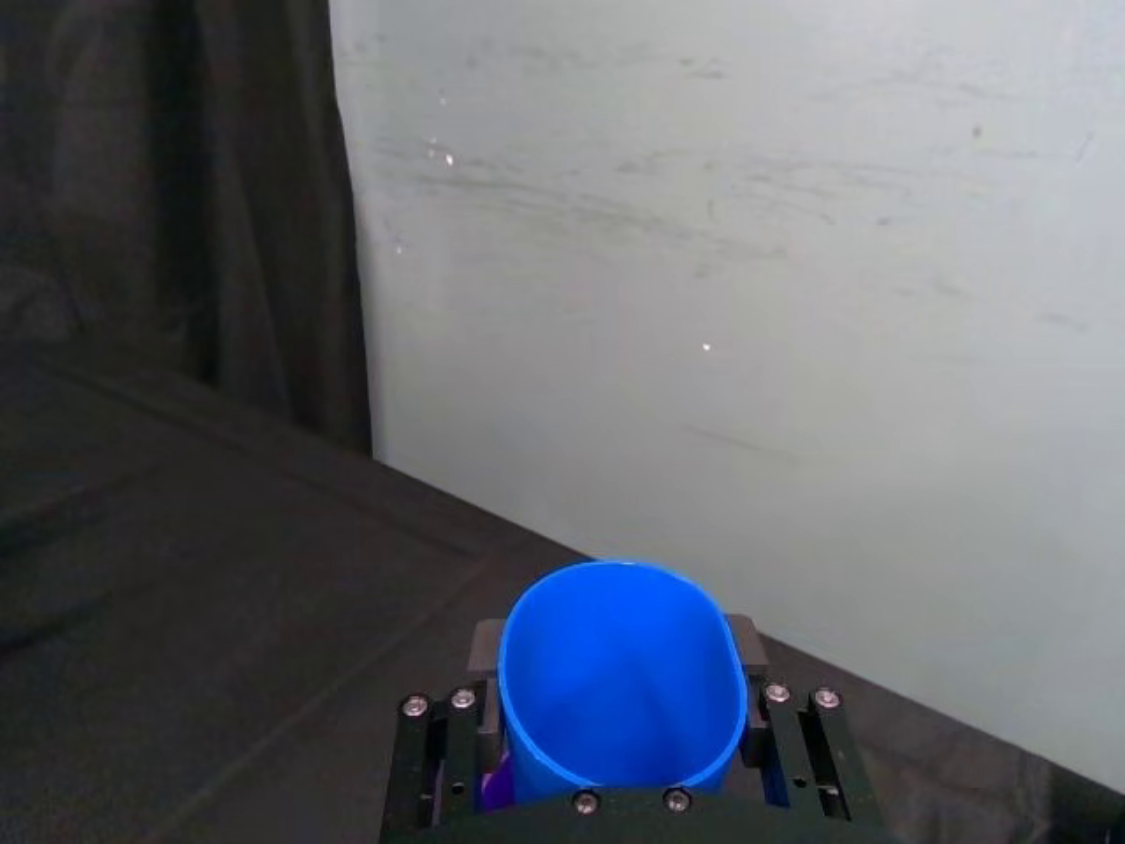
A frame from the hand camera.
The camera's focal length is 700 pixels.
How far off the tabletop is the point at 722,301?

About 89 millimetres

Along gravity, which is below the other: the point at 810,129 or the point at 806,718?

The point at 806,718

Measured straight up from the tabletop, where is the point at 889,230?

About 171 millimetres

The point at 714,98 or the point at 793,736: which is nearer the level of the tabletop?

The point at 793,736

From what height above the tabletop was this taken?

About 271 millimetres

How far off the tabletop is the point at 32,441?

About 0 millimetres

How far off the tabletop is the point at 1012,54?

About 293 millimetres

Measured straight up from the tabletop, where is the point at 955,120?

About 251 millimetres

